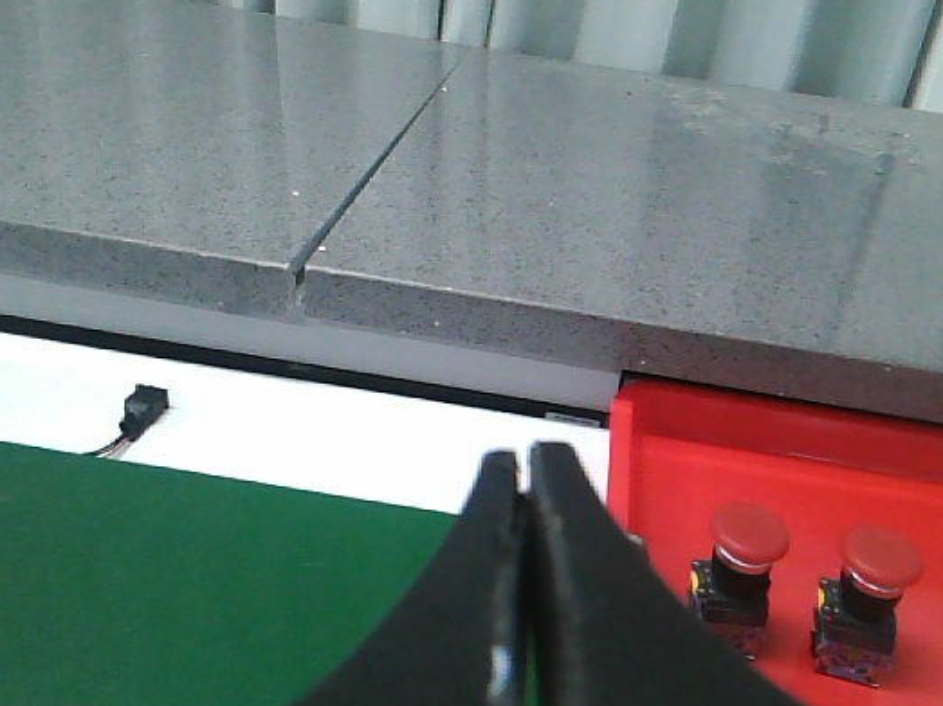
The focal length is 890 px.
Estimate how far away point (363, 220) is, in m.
0.65
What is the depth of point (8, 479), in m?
0.42
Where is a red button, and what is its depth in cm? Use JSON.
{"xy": [749, 532], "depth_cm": 44.3}
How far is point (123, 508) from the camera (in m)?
0.41
